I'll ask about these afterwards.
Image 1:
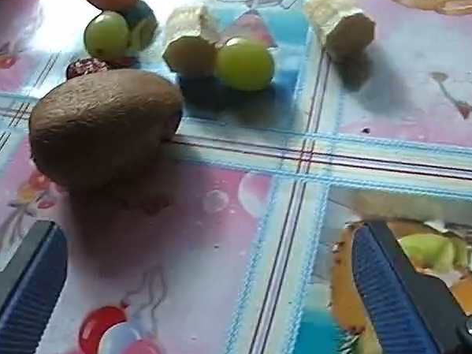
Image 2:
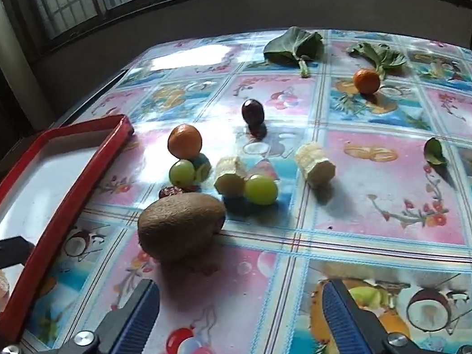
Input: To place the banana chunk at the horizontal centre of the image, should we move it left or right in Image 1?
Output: left
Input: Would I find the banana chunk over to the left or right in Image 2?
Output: right
